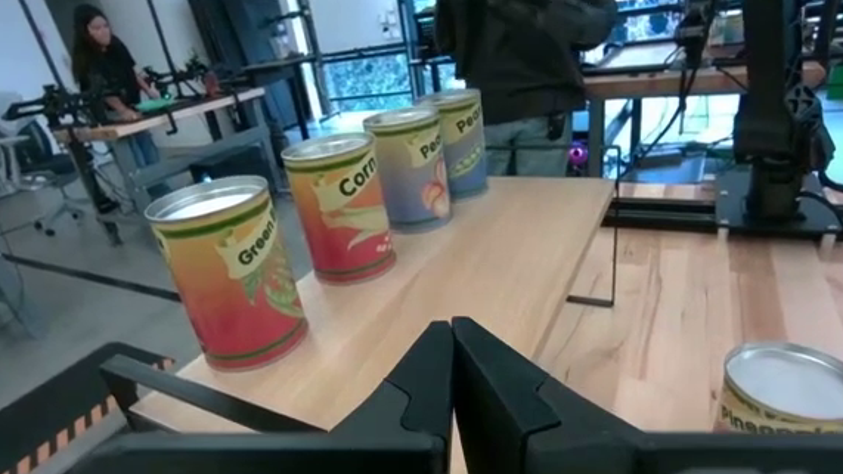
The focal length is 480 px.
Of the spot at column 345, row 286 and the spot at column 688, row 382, the spot at column 688, row 382 is lower.
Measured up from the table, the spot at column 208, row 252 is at 9.0 inches.
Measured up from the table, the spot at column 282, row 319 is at 6.9 inches.
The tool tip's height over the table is 10.1 inches.
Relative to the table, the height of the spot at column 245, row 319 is 7.3 inches.
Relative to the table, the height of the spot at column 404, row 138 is 9.1 inches.
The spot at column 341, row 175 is 9.1 inches above the table.
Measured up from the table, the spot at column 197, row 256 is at 9.0 inches.
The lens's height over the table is 12.8 inches.
